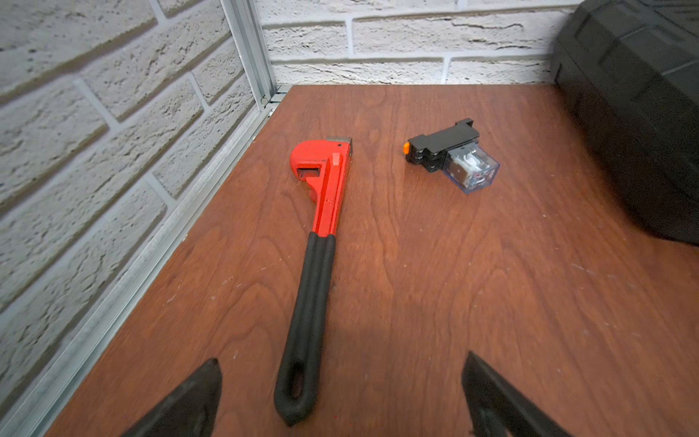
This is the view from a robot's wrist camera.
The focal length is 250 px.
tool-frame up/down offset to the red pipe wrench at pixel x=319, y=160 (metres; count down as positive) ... -0.033
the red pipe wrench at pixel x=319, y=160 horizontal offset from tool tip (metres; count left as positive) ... 0.021
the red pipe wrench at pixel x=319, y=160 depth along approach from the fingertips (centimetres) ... 17.7
